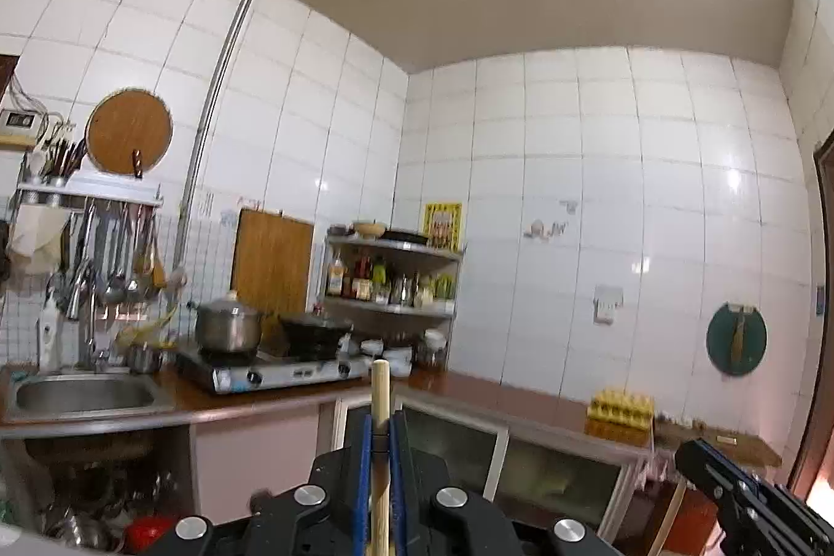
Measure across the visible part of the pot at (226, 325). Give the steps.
Actual size ≈ 18.6 cm
Edges: (223, 298), (233, 352)
Size in the image = √((233 - 223)² + (352 - 298)²) = 55 px
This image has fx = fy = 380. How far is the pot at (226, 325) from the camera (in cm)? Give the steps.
Depth = focal length × actual size / size in the image = 380 × 18.6 / 55 = 128.5 cm
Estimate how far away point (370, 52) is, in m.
1.966
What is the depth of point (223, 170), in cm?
145.6
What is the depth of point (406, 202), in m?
2.305
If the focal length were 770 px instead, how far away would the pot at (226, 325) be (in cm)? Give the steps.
Depth = focal length × actual size / size in the image = 770 × 18.6 / 55 = 260.4 cm
